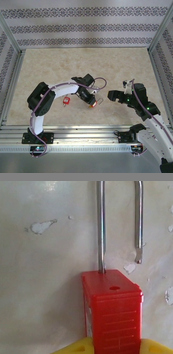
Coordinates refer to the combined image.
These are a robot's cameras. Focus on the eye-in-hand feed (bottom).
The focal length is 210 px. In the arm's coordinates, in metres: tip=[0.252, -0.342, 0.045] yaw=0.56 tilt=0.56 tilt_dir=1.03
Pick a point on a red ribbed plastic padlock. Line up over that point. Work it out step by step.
Red ribbed plastic padlock: at (114, 332)
Where the gripper would land: (116, 350)
Gap right in the picture: about -0.005 m
Gap up in the picture: about 0.014 m
Picture right, in the arm's axes = (cos(yaw), sin(yaw)) = (cos(0.56), sin(0.56)) = (0.847, 0.531)
Picture up, in the arm's axes = (-sin(yaw), cos(yaw)) = (-0.531, 0.847)
Move = gap right * picture right + gap up * picture up = -0.005 * (0.847, 0.531) + 0.014 * (-0.531, 0.847) = (-0.012, 0.009) m
Goal = tip + move = (0.252, -0.342) + (-0.012, 0.009) = (0.240, -0.333) m
Length of the move = sqrt((-0.012)^2 + 0.009^2) = 0.015 m
Lined up already (within 0.02 m)? 0.015 < 0.02, so yes
